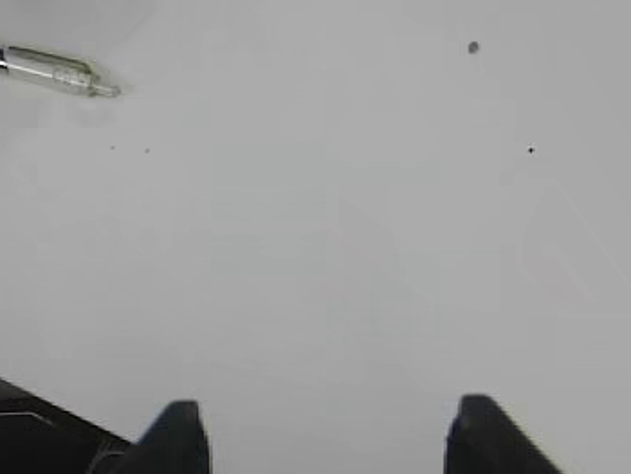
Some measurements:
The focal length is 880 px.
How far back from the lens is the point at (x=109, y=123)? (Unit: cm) 43.0 cm
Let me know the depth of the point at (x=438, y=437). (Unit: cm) 38.4 cm
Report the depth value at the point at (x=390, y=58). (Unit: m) 0.431 m
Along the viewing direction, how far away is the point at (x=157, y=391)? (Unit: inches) 15.6 in
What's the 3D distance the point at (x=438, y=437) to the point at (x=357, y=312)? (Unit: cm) 6.5 cm
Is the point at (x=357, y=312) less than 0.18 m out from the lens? no
